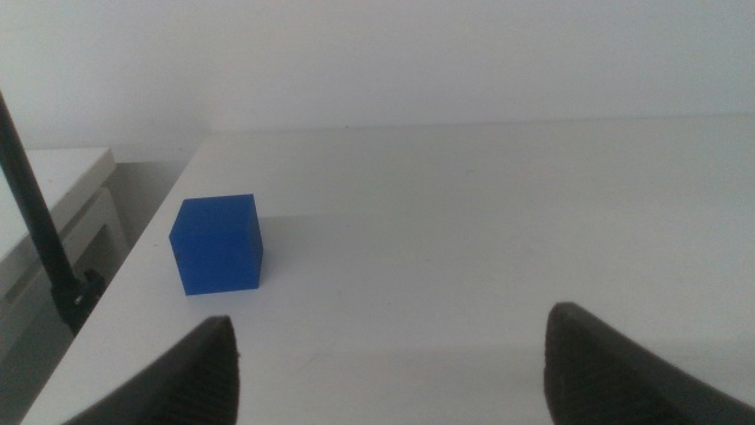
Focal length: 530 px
> How much more must the gripper move forward for its fingers to be level with the dark-blue matte cube (inches)? Just the number.
9.1
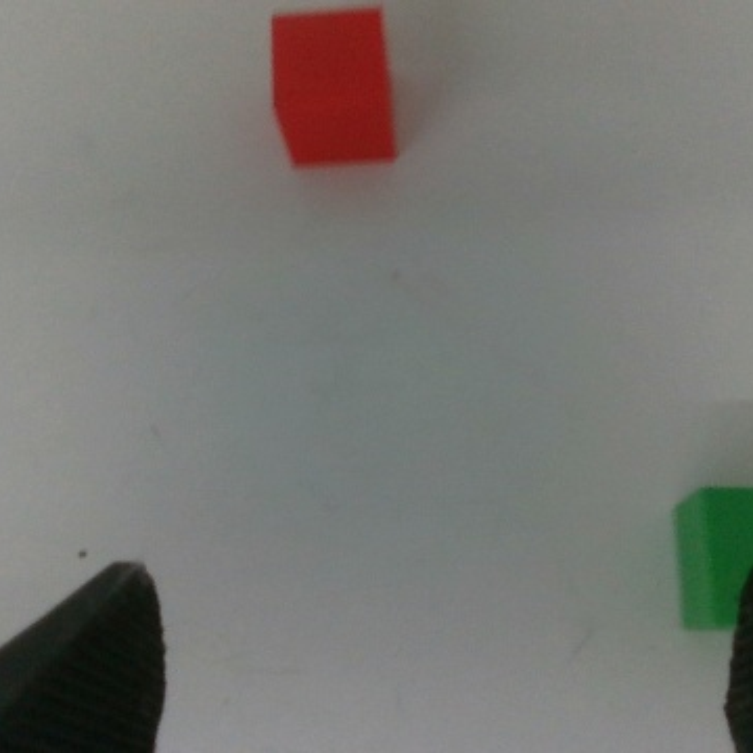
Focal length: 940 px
> How much more must the gripper move forward for its fingers to be level with the green cube at pixel x=743, y=526 (inches)? Just the number.
8.0
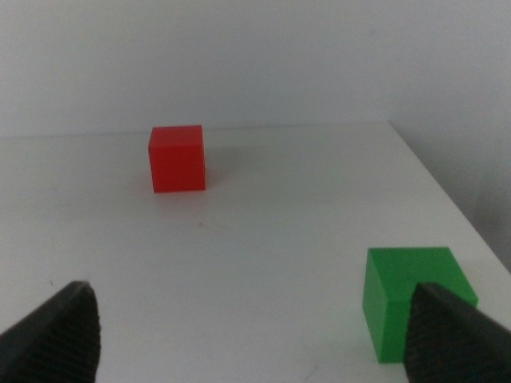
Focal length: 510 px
> How much more must the gripper move forward for its fingers to be level with the green cube at pixel x=402, y=267 (inches)? Just the number.
6.8
